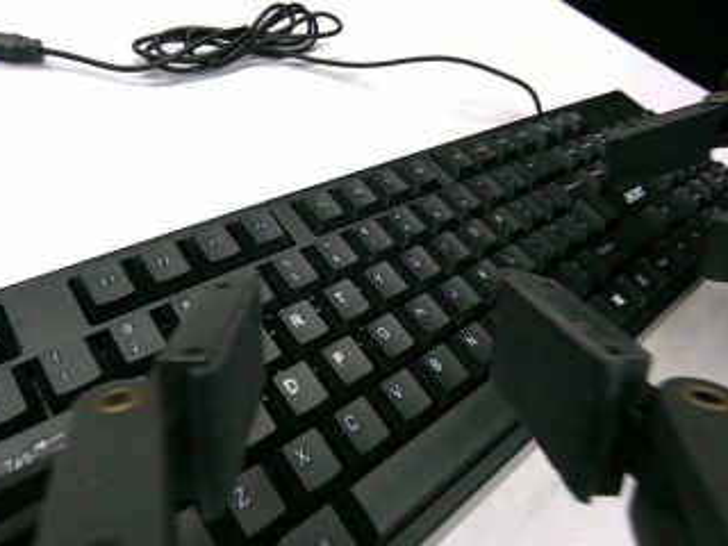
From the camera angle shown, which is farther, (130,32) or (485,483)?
(130,32)

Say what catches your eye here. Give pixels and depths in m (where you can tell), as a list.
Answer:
- letter keys [349, 360]: 0.155 m
- coiled cable [235, 35]

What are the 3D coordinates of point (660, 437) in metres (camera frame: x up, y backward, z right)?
(-0.021, -0.065, 0.038)

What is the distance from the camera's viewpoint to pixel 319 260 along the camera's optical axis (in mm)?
178

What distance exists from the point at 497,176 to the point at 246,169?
0.122m

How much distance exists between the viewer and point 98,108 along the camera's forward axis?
22.7cm

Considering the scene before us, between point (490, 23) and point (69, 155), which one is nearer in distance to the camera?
point (69, 155)

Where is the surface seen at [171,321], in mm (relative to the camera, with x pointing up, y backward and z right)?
(-15, -148, -59)

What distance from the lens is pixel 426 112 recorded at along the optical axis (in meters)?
0.310

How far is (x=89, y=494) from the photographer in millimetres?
49

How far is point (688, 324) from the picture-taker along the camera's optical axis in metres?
0.254

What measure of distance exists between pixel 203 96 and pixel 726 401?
25.6 centimetres

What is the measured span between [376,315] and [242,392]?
0.096 metres

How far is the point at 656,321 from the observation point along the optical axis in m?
0.228

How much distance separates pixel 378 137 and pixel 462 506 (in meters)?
0.193

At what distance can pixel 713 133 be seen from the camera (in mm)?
199

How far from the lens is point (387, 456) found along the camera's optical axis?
0.146 metres

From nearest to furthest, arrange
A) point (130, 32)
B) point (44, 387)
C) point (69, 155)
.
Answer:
point (44, 387)
point (69, 155)
point (130, 32)
